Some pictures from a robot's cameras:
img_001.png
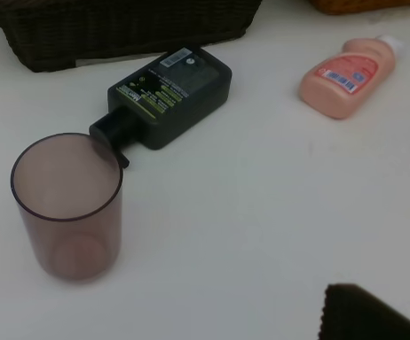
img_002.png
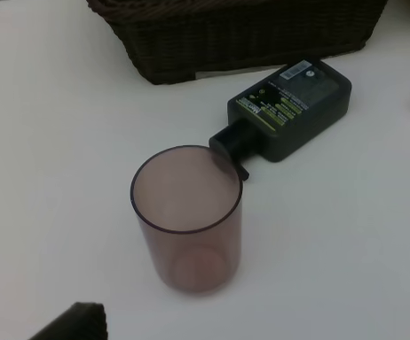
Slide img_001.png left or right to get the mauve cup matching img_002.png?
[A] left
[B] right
B
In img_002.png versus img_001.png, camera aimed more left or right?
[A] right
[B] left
B
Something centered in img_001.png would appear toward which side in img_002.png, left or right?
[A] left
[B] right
B
